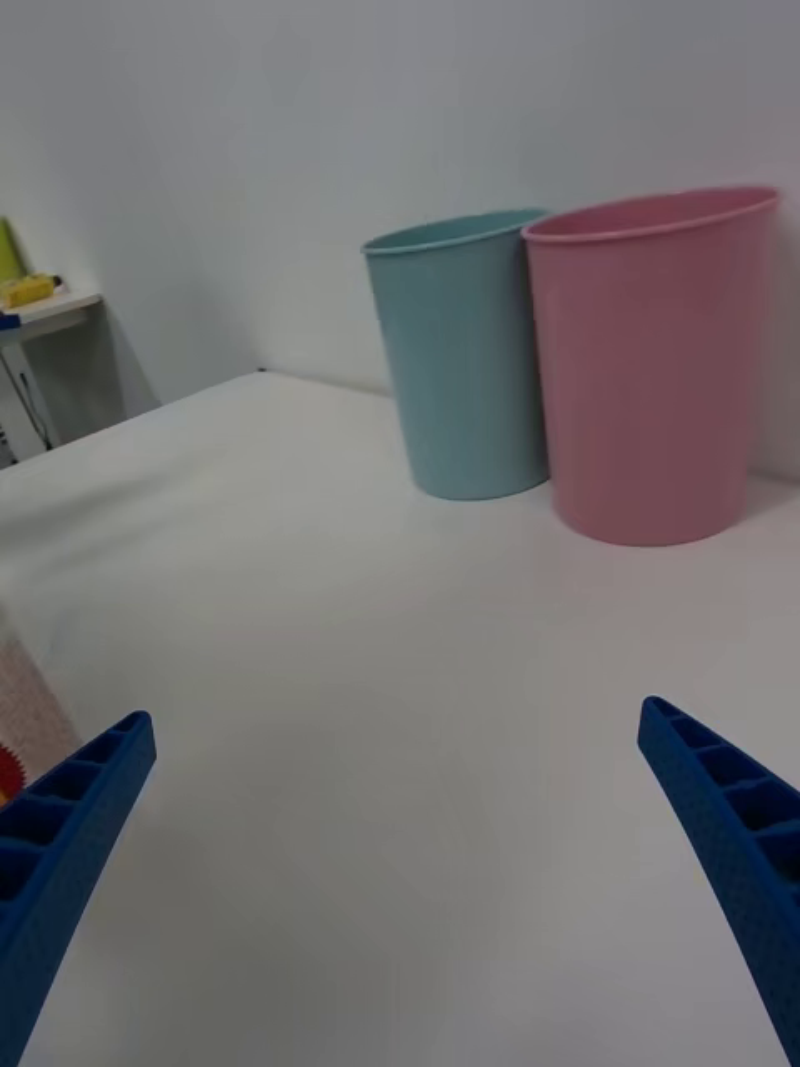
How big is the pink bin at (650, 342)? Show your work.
Actual size ≈ 26.2 cm
Opposite edges: (648, 197), (688, 540)
Size in the image = sqrt((688 - 648)^2 + (540 - 197)^2) = 345 px
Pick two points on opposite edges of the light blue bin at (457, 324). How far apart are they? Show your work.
Actual size ≈ 26.4 cm
Opposite edges: (452, 220), (495, 495)
Size in the image = sqrt((495 - 452)^2 + (495 - 220)^2) = 278 px
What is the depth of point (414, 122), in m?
0.64
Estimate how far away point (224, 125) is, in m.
0.88
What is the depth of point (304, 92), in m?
0.74
